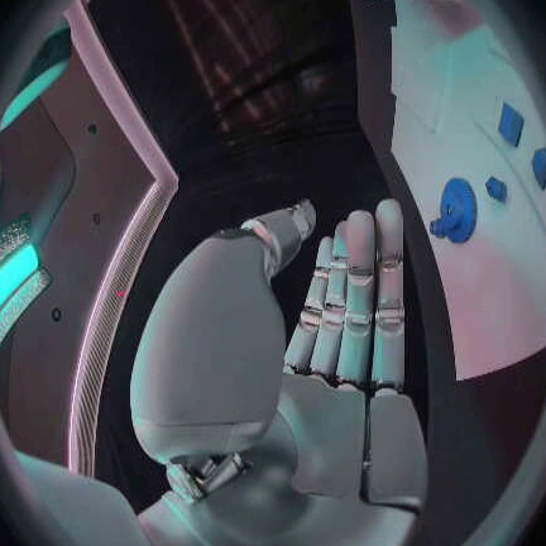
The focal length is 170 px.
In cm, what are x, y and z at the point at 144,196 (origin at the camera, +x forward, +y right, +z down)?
(131.4, -123.1, -58.8)

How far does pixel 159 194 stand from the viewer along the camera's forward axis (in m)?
1.409

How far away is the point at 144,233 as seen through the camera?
1325 millimetres

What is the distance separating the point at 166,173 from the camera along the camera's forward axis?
144.6cm

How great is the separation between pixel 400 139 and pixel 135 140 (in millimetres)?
2083

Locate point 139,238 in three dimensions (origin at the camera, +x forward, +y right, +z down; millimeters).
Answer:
(1297, -1237, -258)

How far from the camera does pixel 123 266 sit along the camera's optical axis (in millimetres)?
1196

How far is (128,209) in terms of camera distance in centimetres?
121.4

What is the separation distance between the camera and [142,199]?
4.257ft

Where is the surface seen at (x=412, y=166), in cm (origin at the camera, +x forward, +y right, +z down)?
(22.3, 24.9, -15.3)

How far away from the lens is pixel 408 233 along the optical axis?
289 millimetres

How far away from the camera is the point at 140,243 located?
51.36 inches

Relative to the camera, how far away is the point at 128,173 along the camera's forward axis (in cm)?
118.7
